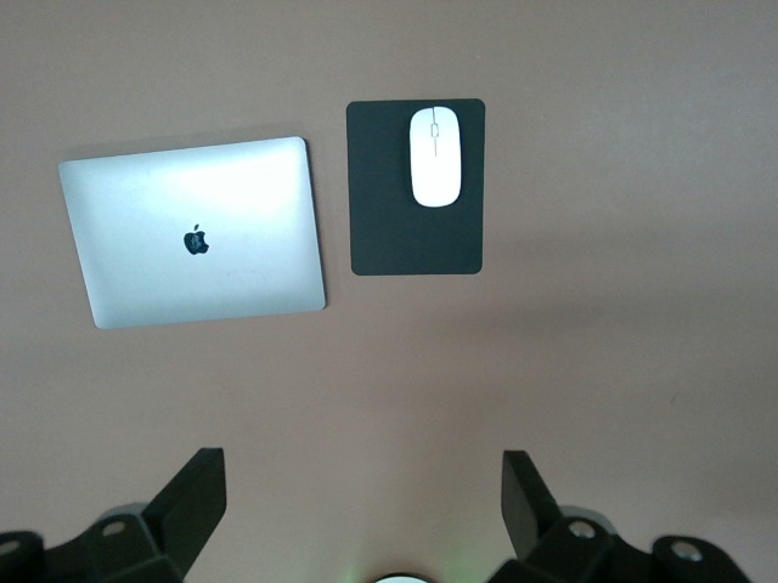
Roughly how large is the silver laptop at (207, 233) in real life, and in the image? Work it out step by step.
True size ≈ 30.8 cm
Edges: (77, 247), (315, 222)
Apparent size = √((315 − 77)² + (247 − 222)²) = 239 px
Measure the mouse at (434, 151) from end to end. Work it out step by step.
True size ≈ 11.4 cm
Edges: (433, 107), (437, 207)
Apparent size = √((437 − 433)² + (207 − 107)²) = 100 px
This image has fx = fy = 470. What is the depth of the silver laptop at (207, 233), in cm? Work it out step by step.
Distance = focal length × true size ÷ apparent size = 470 × 30.8 ÷ 239 = 60.6 cm
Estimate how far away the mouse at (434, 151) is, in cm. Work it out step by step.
Distance = focal length × true size ÷ apparent size = 470 × 11.4 ÷ 100 = 53.6 cm
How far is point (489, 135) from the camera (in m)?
0.565
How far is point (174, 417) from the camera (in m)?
0.647
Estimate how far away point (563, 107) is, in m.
0.557
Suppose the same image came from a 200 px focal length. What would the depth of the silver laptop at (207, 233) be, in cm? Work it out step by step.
Distance = focal length × true size ÷ apparent size = 200 × 30.8 ÷ 239 = 25.8 cm
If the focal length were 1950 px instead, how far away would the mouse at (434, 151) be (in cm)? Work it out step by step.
Distance = focal length × true size ÷ apparent size = 1950 × 11.4 ÷ 100 = 222.3 cm
